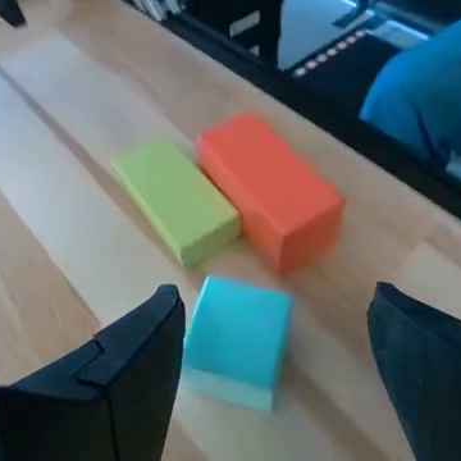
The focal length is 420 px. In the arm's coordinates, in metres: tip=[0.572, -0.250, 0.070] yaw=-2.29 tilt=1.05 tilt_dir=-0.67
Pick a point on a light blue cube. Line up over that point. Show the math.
Light blue cube: pixel (236, 339)
Where the gripper would land: (275, 338)
Offset right in the picture ≈ -0.011 m
Offset up in the picture ≈ 0.000 m
Picture right, in the arm's axes = (cos(yaw), sin(yaw)) = (cos(-2.29), sin(-2.29)) = (-0.659, -0.752)
Picture up, in the arm's axes = (-sin(yaw), cos(yaw)) = (0.752, -0.659)
Move = offset right · picture right + offset up · picture up = -0.011 · (-0.659, -0.752) + 0.000 · (0.752, -0.659) = (0.007, 0.008) m
Goal = tip + move = (0.572, -0.250) + (0.007, 0.008) = (0.579, -0.242) m
Length of the move = √(0.007² + 0.008²) = 0.011 m
Lined up before moving (within 0.02 m)? 0.011 < 0.02, so yes
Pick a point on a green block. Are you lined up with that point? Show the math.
Green block: pixel (174, 200)
Where the gripper would land: (275, 338)
Offset right in the picture ≈ -0.038 m
Offset up in the picture ≈ 0.066 m
Picture right, in the arm's axes = (cos(yaw), sin(yaw)) = (cos(-2.29), sin(-2.29)) = (-0.659, -0.752)
Picture up, in the arm's axes = (-sin(yaw), cos(yaw)) = (0.752, -0.659)
Move = offset right · picture right + offset up · picture up = -0.038 · (-0.659, -0.752) + 0.066 · (0.752, -0.659) = (0.075, -0.015) m
Goal = tip + move = (0.572, -0.250) + (0.075, -0.015) = (0.647, -0.265) m
Length of the move = √(0.075² + (-0.015)²) = 0.076 m
Lined up (within 0.02 m)? 0.076 ≥ 0.02, so no
